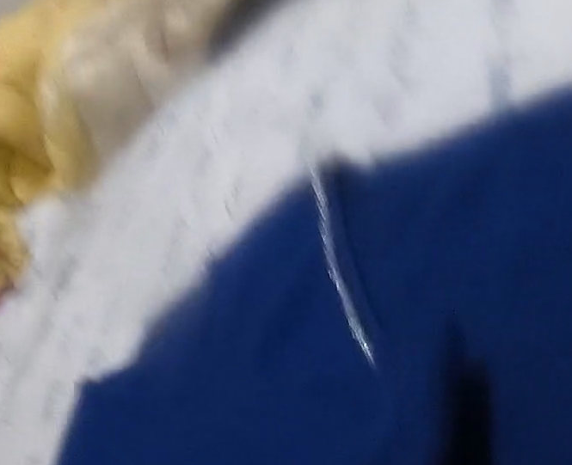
In terms of distance to the camera, between point (293, 382) and point (2, 448) the larger belongs to point (2, 448).
Comparing point (221, 401) and point (527, 204), the smaller distance from the camera belongs to point (527, 204).
The z-distance from the camera to point (216, 235) is 16 inches.
The depth of point (45, 282) is 25 inches.
From the lens, point (183, 442) is about 11 inches away.
